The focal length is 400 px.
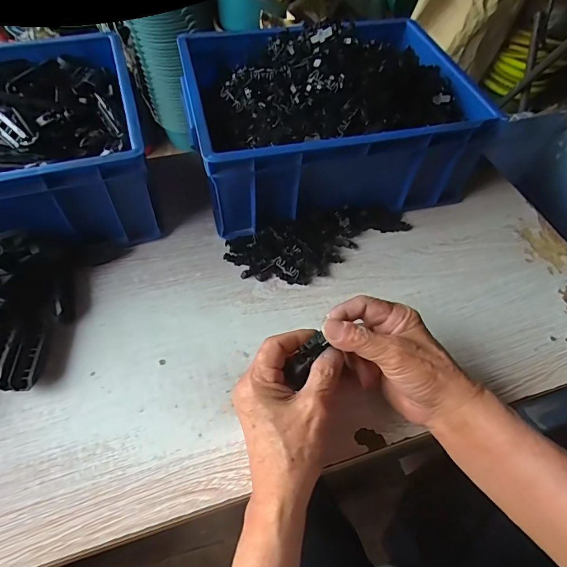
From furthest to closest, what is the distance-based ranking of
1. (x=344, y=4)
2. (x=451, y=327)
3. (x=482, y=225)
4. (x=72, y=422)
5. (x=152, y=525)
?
(x=344, y=4) → (x=482, y=225) → (x=451, y=327) → (x=72, y=422) → (x=152, y=525)

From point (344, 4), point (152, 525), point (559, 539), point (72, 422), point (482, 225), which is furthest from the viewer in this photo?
point (344, 4)

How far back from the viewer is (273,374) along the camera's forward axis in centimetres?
31.0

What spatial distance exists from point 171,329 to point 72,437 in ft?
0.426

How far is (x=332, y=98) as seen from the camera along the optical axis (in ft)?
1.395

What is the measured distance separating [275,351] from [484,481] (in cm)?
19.4

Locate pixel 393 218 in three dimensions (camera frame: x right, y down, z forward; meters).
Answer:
(0.138, -0.082, 0.500)

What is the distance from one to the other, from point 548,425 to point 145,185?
2.177 ft

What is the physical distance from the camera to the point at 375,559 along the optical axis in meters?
0.918

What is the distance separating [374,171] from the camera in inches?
17.98

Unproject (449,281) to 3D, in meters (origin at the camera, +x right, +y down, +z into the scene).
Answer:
(0.195, -0.002, 0.469)

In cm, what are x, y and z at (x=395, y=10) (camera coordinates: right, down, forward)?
(54.2, -132.0, 192.8)

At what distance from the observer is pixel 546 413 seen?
60.4 centimetres

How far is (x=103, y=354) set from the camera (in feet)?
1.307

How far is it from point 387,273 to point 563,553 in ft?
0.940

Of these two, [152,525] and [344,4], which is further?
[344,4]

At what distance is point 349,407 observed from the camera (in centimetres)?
37.3

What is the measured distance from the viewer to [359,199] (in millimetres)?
479

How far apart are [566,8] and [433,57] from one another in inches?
50.65

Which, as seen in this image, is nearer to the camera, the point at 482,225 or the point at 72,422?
the point at 72,422

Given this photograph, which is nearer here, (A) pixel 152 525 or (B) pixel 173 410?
(A) pixel 152 525

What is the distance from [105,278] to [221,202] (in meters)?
0.157

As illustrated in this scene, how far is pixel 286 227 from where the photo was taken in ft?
1.572
